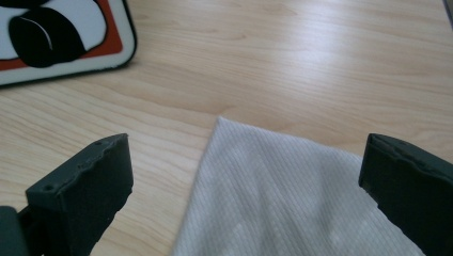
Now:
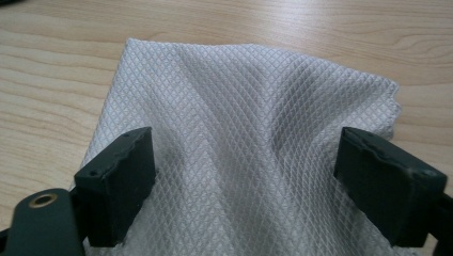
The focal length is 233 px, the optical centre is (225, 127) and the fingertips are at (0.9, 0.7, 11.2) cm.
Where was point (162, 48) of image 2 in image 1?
[245, 129]
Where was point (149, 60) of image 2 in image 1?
[234, 137]
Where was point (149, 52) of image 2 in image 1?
[234, 131]
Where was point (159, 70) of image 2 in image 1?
[241, 146]
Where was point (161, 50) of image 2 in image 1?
[244, 131]
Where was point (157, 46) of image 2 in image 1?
[241, 127]
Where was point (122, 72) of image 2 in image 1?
[214, 143]
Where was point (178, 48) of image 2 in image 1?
[256, 131]
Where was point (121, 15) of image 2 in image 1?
[201, 87]
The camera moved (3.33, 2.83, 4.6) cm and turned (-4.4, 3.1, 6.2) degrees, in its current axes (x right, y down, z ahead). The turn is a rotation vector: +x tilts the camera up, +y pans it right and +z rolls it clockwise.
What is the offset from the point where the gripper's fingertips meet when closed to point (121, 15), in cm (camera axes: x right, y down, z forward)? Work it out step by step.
Match in image 1: (201, 87)
Lens distortion: small
With the camera's turn undone = (201, 87) rotated by (4.4, -3.1, -6.2) degrees = (182, 72)
Shift in x = 182 - 121 = 61 px
Pixels from centre = 182 - 225 = -43 px
Depth = (focal length * move right - pixels from centre * move ahead) / shift = (233 * 3.33 - (-43) * 4.6) / 61 = (775.89 - (-197.8)) / 61 = 973.69 / 61 = 16.0 cm
Right of the camera: about -7.3 cm
Down from the camera: about -7.8 cm
From the fingertips = (right, down, depth) - fingertips = (-7.3, -7.8, 16.0) - (0.9, 0.7, 11.2) = (-8.2, -8.5, 4.8) cm
Would the fingertips close on that exact spot? no
